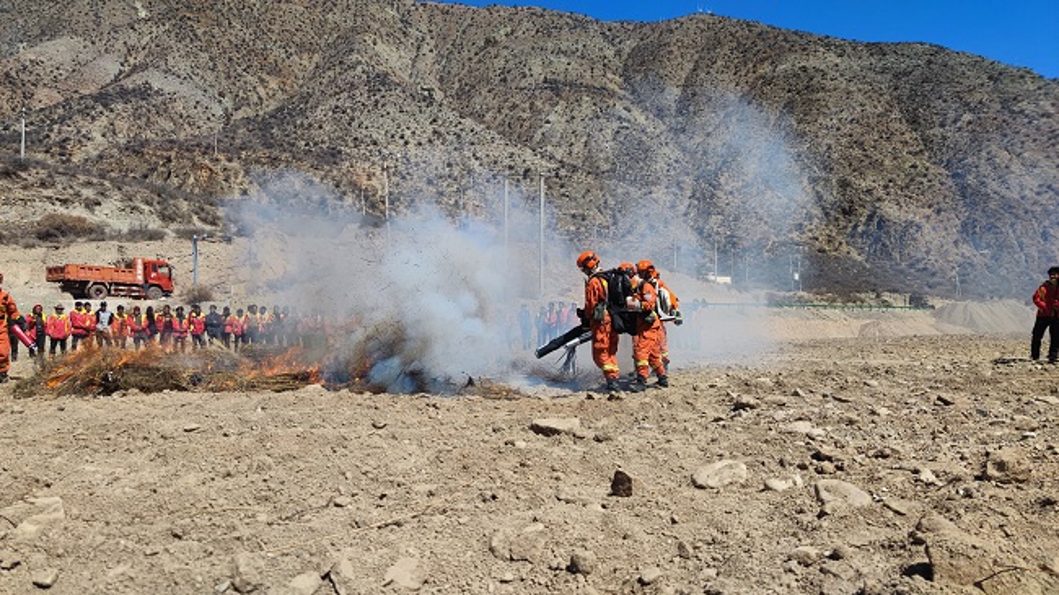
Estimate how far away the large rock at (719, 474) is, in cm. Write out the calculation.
Endpoints: (691, 481), (747, 468)
Actual size ≈ 34.3 cm
Size in pixels = √((747 − 691)² + (481 − 468)²) = 57 px
Focal length ≈ 750 px
Depth = focal length × actual size ÷ size in pixels = 750 × 34.3 ÷ 57 = 451.3 cm
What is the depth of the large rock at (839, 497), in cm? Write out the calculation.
Endpoints: (815, 497), (871, 497)
Actual size ≈ 29.7 cm
Size in pixels = 871 − 815 = 56 px
Depth = focal length × actual size ÷ size in pixels = 750 × 29.7 ÷ 56 = 397.8 cm
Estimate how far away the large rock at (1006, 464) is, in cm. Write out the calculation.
Endpoints: (981, 467), (1031, 467)
Actual size ≈ 27.7 cm
Size in pixels = 1031 − 981 = 50 px
Depth = focal length × actual size ÷ size in pixels = 750 × 27.7 ÷ 50 = 415.5 cm
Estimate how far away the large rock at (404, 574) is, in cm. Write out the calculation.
Endpoints: (383, 577), (426, 577)
Actual size ≈ 20.4 cm
Size in pixels = 426 − 383 = 43 px
Depth = focal length × actual size ÷ size in pixels = 750 × 20.4 ÷ 43 = 355.8 cm
